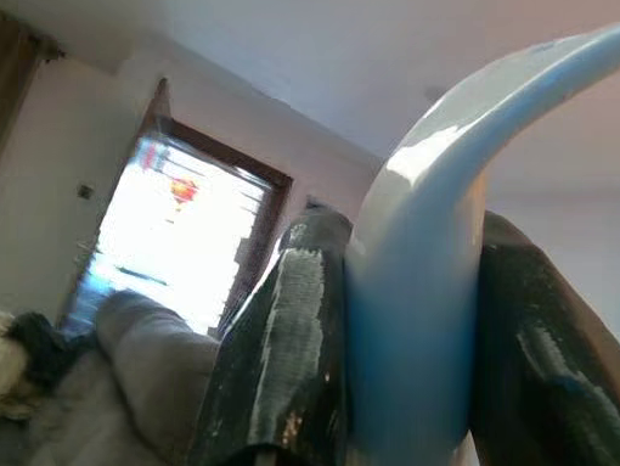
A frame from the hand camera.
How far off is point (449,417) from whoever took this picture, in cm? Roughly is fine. 7 centimetres
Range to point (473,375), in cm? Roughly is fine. 7 centimetres
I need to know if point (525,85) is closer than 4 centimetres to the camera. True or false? false
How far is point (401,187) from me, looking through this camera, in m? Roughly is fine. 0.07 metres
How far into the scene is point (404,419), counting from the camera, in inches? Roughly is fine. 3 inches
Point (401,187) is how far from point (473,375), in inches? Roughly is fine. 1 inch
